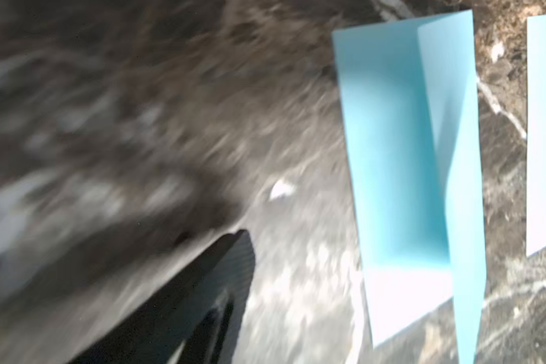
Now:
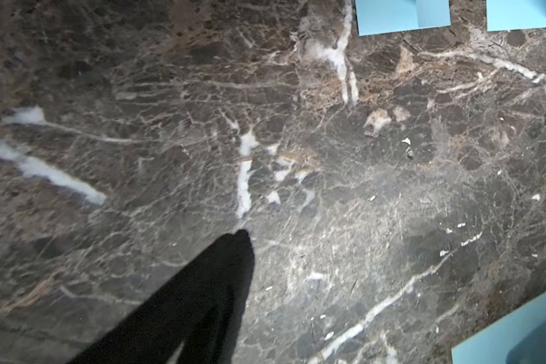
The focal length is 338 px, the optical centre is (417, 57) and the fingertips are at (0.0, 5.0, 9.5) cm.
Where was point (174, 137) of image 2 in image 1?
out of view
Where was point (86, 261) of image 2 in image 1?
out of view
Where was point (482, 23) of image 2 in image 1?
[520, 250]
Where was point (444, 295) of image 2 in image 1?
out of view
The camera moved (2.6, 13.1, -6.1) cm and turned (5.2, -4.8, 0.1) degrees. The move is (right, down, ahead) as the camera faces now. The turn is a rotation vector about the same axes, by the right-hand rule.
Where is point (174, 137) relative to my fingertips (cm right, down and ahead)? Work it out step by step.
Same point in image 1: out of view, so can't triangulate
Depth by eye: about 15.2 cm
Right of the camera: about -10.9 cm
Down from the camera: about 3.4 cm
From the fingertips = (right, down, depth) - fingertips = (-10.9, 3.4, 15.2) - (0.0, 5.0, 9.5) = (-10.9, -1.6, 5.7) cm
Between the fingers? no
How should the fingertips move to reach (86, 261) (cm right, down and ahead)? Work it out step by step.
Same point in image 1: out of view, so can't triangulate
Depth by eye: about 14.0 cm
Right of the camera: about -13.7 cm
Down from the camera: about 8.0 cm
From the fingertips = (right, down, depth) - fingertips = (-13.7, 8.0, 14.0) - (0.0, 5.0, 9.5) = (-13.7, 3.0, 4.5) cm
Between the fingers? no
